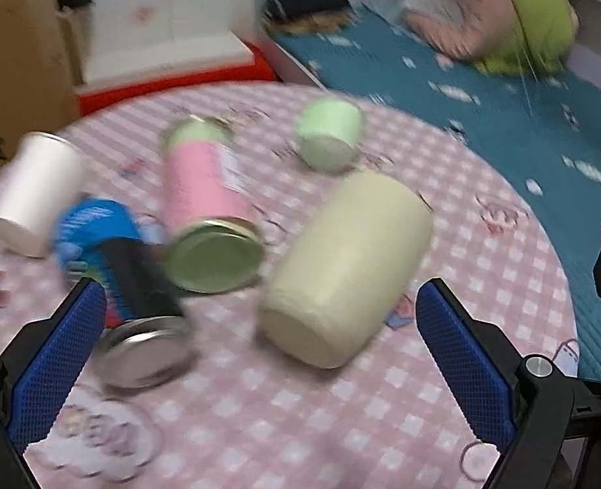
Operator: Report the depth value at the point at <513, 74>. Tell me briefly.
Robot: Approximately 123.1 cm.
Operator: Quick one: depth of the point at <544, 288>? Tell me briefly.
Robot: Roughly 27.8 cm.
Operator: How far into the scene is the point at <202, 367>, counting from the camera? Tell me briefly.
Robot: Estimated at 23.6 cm.
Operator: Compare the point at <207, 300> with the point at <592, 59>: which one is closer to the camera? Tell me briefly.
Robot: The point at <207, 300> is the nearer one.
